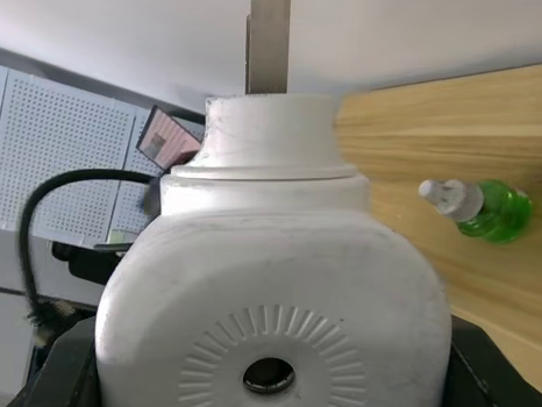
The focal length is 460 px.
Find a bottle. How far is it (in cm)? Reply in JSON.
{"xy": [491, 212], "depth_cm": 32.2}
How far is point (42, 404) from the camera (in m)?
0.063
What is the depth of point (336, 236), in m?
0.066
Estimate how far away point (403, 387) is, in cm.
7.0
